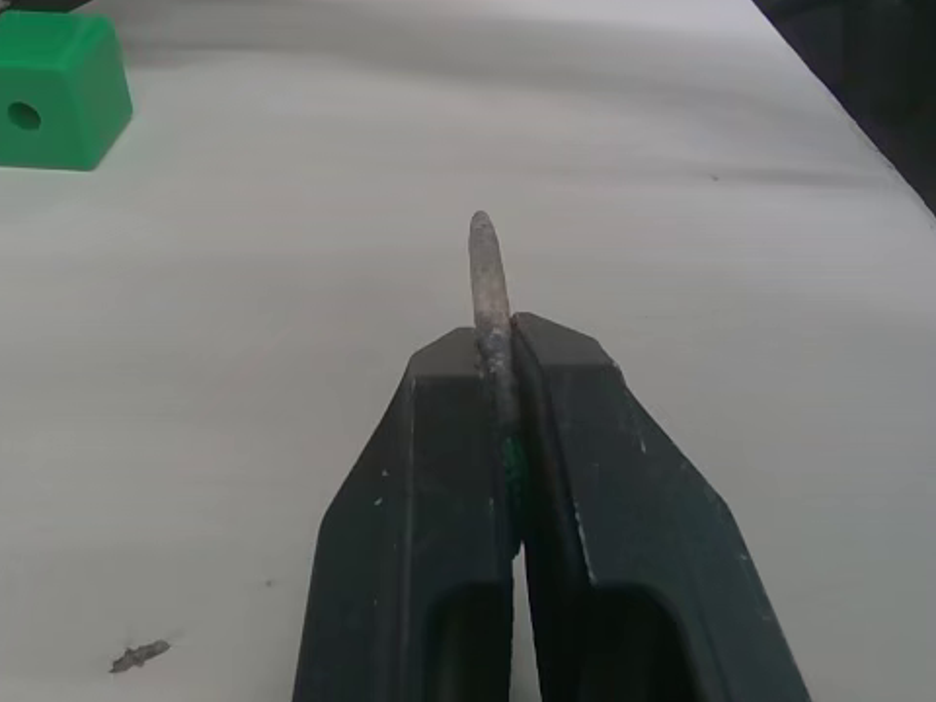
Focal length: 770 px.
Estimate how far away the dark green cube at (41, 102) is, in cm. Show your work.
Actual size ≈ 3.7 cm
Endpoints: (41, 14), (41, 166)
Size in pixels = 166 − 14 = 152 px
Distance from the camera = focal length × actual size / size in pixels = 770 × 3.7 / 152 = 18.7 cm
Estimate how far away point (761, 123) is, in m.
0.224
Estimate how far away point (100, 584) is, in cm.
11.0
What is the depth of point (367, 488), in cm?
6.9
